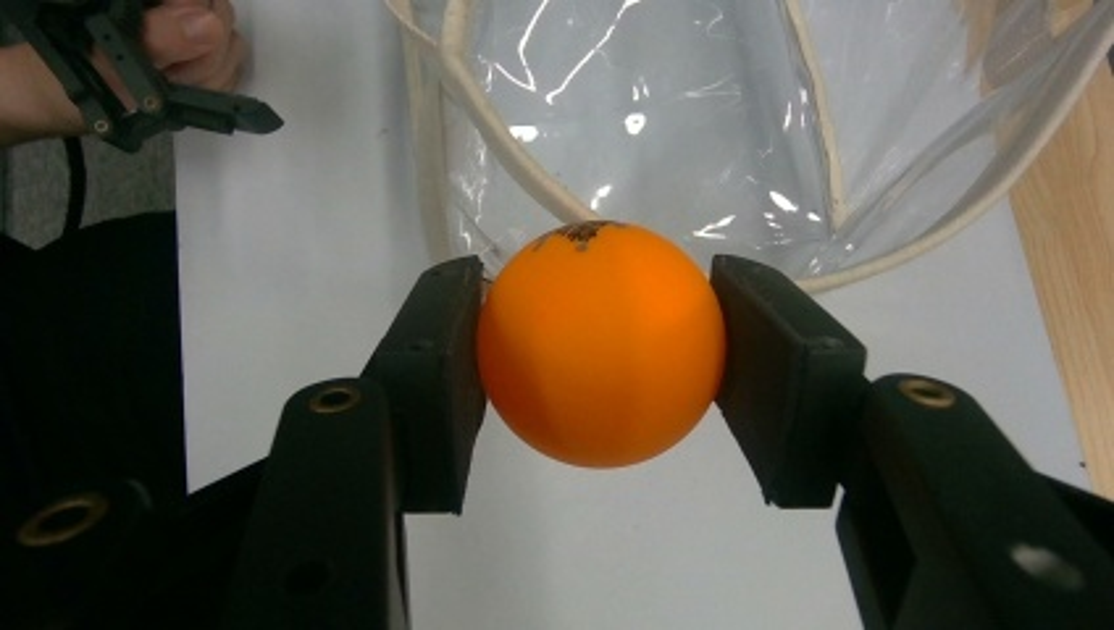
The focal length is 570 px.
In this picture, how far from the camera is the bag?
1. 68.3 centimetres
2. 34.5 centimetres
2
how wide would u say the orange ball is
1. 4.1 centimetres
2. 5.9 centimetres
1
